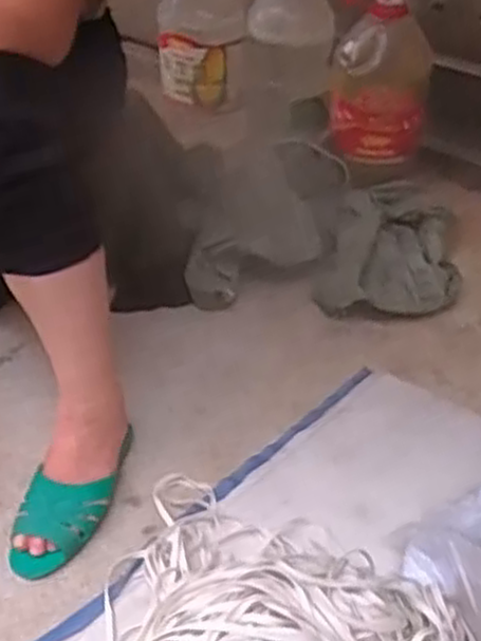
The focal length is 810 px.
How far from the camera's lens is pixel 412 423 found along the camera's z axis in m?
1.055

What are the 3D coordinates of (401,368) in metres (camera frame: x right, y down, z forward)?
(0.225, 0.067, 1.136)

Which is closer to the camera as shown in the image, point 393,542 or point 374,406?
point 393,542

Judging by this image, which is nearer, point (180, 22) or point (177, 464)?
point (177, 464)

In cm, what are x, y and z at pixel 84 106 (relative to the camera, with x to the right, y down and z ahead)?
(-20.6, -27.9, 112.6)

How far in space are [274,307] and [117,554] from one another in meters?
0.461

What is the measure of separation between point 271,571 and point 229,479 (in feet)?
0.763

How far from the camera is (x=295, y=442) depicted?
41.04 inches

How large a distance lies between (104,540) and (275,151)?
0.718 meters

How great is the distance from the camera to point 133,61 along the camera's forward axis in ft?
6.282

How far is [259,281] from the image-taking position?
1.234 meters

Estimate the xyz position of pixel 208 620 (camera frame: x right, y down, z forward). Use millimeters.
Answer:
(-29, 272, 711)

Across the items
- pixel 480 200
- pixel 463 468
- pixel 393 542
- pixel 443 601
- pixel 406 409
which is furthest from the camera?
pixel 480 200

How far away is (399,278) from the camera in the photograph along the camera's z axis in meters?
1.232

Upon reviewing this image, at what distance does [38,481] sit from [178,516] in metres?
0.167

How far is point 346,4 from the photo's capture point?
143.1cm

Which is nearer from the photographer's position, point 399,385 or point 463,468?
point 463,468

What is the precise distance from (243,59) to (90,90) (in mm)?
475

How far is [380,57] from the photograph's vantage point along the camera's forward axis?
1333mm

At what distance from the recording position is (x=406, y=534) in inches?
33.78

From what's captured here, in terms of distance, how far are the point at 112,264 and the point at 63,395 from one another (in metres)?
0.376

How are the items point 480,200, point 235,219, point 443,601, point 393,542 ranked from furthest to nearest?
point 480,200
point 235,219
point 393,542
point 443,601

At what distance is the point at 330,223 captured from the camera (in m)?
1.304
